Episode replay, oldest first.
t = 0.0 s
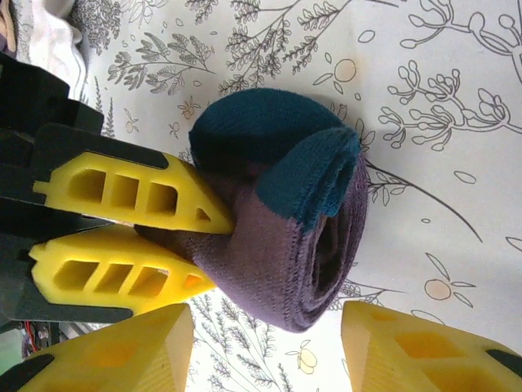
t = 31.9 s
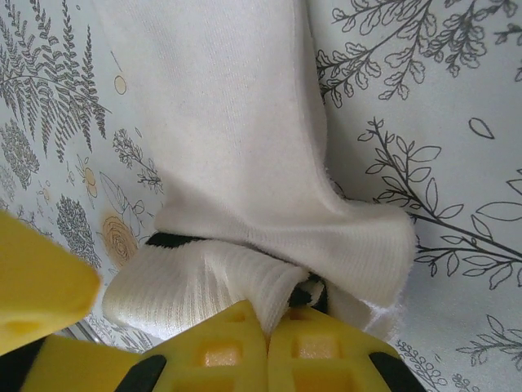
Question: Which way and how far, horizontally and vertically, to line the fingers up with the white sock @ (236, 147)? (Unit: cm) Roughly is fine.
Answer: left by 1 cm, up by 4 cm

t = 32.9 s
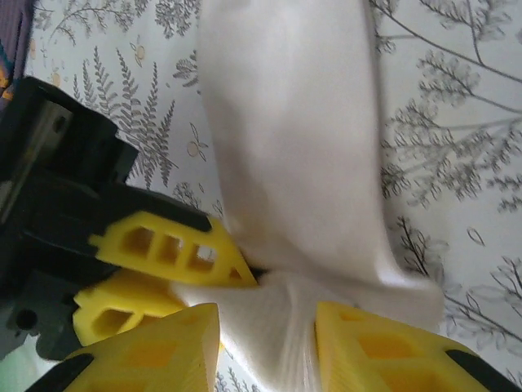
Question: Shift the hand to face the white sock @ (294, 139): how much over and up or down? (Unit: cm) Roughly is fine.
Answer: right by 1 cm, up by 4 cm

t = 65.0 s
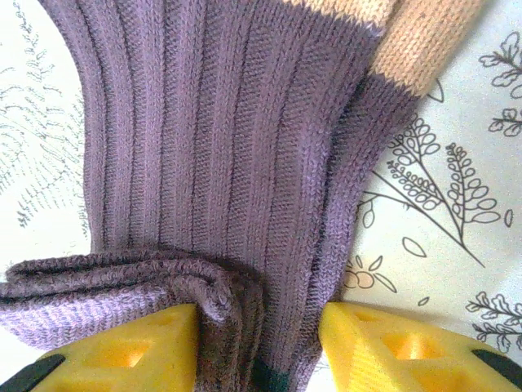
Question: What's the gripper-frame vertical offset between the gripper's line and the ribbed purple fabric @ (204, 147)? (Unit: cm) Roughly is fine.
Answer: up by 5 cm

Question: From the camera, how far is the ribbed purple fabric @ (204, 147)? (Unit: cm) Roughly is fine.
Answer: 9 cm

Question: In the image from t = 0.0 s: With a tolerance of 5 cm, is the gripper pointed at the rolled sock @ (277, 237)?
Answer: yep

